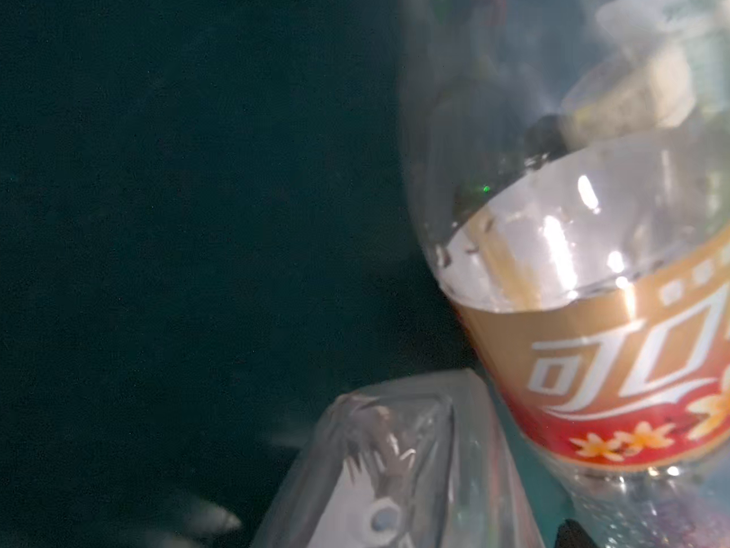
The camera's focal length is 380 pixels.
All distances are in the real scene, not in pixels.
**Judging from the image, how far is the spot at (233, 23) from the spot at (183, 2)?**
0.8cm

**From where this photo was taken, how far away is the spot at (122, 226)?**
7.6cm

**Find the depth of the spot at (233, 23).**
7.9cm

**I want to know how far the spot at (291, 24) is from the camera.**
8.2cm

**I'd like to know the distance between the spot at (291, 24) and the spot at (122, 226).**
4.7cm

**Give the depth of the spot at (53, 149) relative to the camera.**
7.2cm

